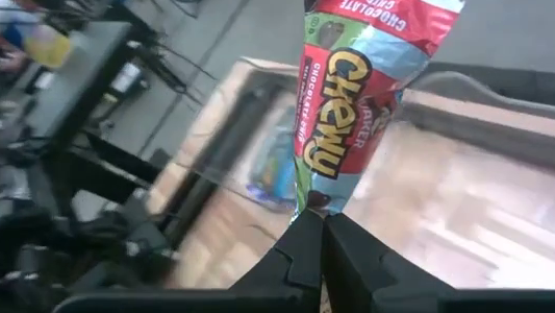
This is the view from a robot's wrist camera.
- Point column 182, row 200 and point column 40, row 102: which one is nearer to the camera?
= point column 182, row 200
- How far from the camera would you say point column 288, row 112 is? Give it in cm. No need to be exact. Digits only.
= 48
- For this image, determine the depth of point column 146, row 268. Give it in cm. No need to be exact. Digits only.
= 51
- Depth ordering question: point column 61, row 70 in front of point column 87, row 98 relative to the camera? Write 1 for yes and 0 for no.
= 0
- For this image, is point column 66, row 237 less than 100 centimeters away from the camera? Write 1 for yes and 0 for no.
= 1
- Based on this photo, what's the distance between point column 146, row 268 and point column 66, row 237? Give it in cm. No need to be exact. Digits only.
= 13
